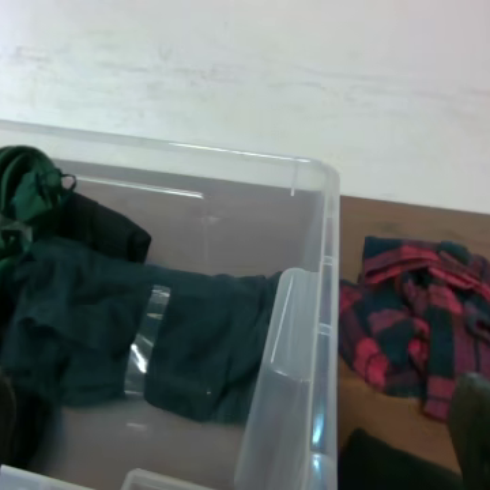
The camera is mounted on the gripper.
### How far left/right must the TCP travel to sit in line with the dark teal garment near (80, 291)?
9.6 centimetres left

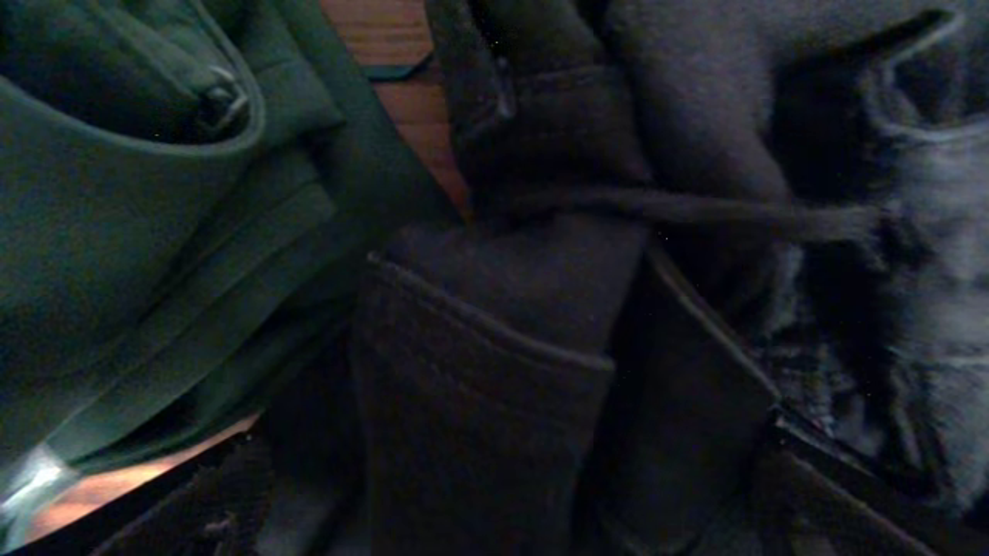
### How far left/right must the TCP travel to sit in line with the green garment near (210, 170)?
3.4 centimetres left

